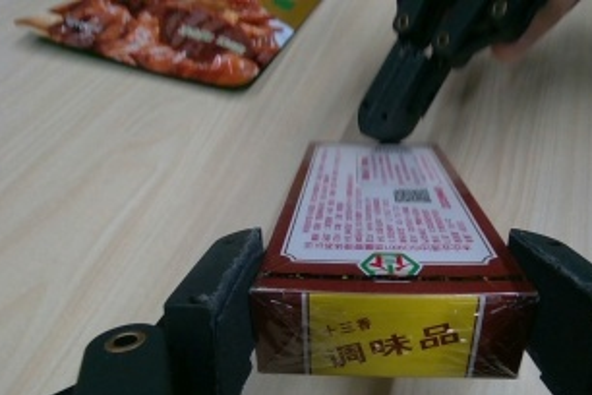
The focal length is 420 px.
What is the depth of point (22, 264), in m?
0.175
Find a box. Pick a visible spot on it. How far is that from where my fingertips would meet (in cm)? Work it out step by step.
Where the fingertips would meet: pixel (384, 260), depth ≈ 11.4 cm
Box: pixel (391, 295), depth ≈ 7.7 cm
Ahead = object depth − fingertip depth = 7.7 − 11.4 = -3.7 cm
Right of the fingertips ≈ -0.2 cm
Down from the fingertips ≈ 0.4 cm
Straight-line distance = √(ahead² + right² + down²) = √((-3.7)² + (-0.2)² + 0.4²) = 3.7 cm
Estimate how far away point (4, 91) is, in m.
0.239
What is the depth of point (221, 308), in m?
0.068
